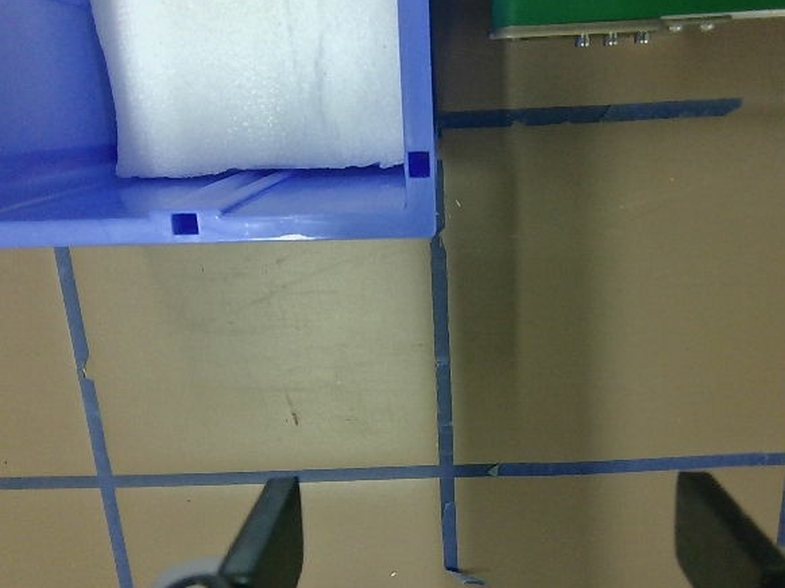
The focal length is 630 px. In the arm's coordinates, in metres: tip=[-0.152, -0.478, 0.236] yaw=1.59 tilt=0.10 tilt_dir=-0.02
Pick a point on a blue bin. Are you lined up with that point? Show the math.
Blue bin: at (64, 197)
Going straight down, the gripper lands at: (458, 276)
Offset right in the picture ~ -0.194 m
Offset up in the picture ~ 0.063 m
Picture right, in the arm's axes = (cos(yaw), sin(yaw)) = (cos(1.59), sin(1.59)) = (-0.019, 1.000)
Picture up, in the arm's axes = (-sin(yaw), cos(yaw)) = (-1.000, -0.019)
Move = offset right * picture right + offset up * picture up = -0.194 * (-0.019, 1.000) + 0.063 * (-1.000, -0.019) = (-0.059, -0.195) m
Target = tip + move = (-0.152, -0.478) + (-0.059, -0.195) = (-0.211, -0.673) m
Length of the move = sqrt((-0.059)**2 + (-0.195)**2) = 0.204 m
Lined up (within 0.02 m)? 0.204 >= 0.02, so no
